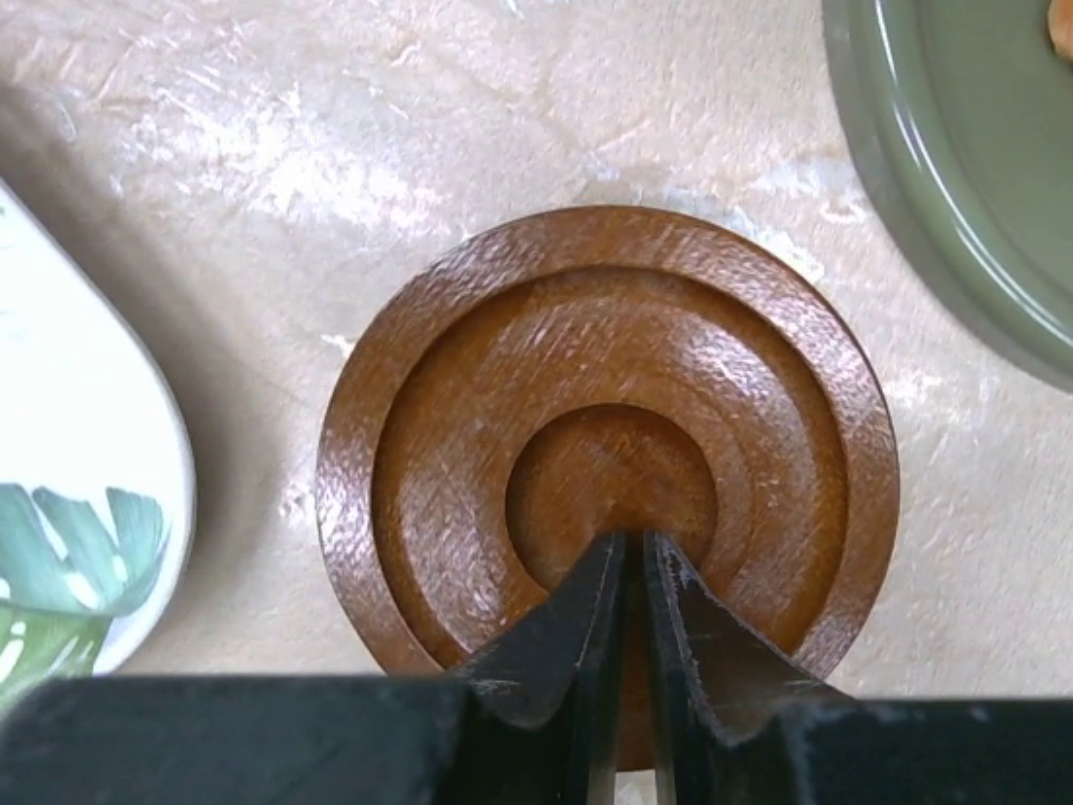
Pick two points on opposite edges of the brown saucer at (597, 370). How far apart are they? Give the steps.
True size ≈ 10.8 cm
Edges: (323, 438), (893, 443)
Apparent size = √((893 − 323)² + (443 − 438)²) = 570 px
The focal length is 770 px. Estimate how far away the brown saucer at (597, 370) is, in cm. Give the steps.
Distance from the camera = focal length × true size ÷ apparent size = 770 × 10.8 ÷ 570 = 14.6 cm
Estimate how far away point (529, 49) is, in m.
0.138
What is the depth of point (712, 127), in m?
0.141
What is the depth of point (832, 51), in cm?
13.8
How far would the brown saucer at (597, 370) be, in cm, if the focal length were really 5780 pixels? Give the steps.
Distance from the camera = focal length × true size ÷ apparent size = 5780 × 10.8 ÷ 570 = 109.5 cm
